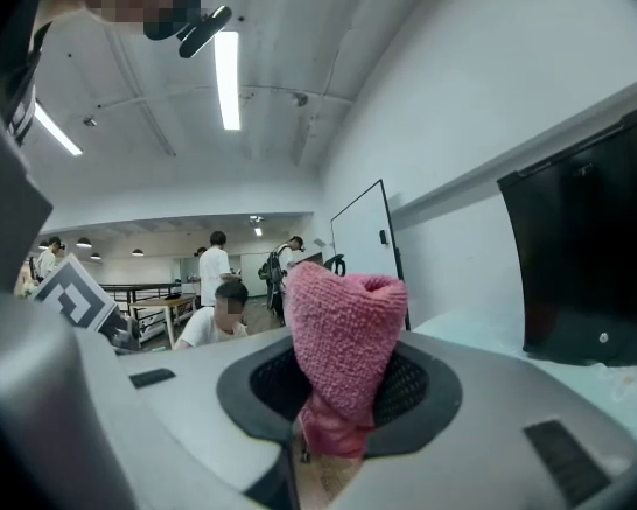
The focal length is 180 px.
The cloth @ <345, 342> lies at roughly 2.4 inches from the camera.
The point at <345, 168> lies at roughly 86.2 inches from the camera.
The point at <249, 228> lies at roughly 188.6 inches from the camera.
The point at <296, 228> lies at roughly 176.6 inches from the camera.
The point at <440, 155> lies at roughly 34.1 inches from the camera.
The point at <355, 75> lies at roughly 53.0 inches from the camera.
